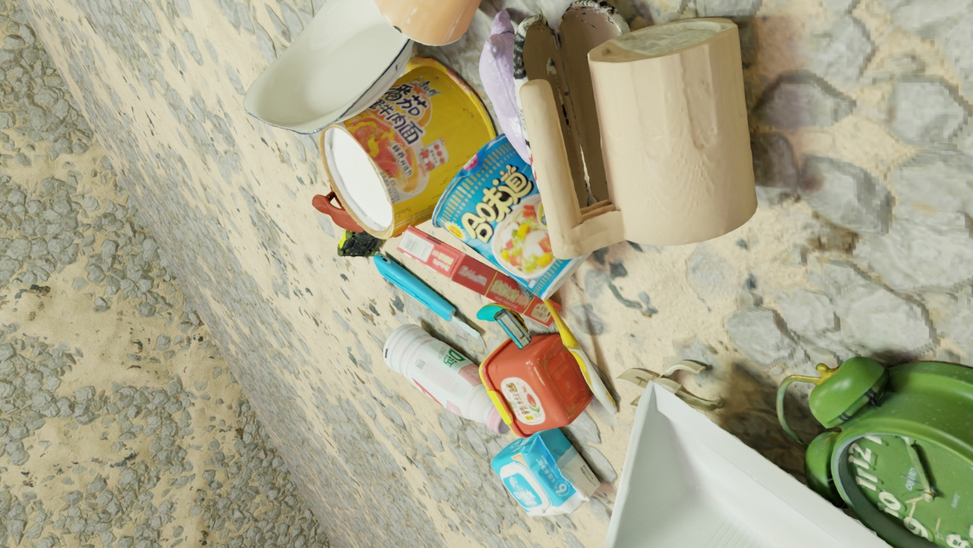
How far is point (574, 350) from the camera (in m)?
0.619
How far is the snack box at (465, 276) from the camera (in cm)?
61.7
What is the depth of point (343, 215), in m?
0.714
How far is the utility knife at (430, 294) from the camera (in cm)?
85.3
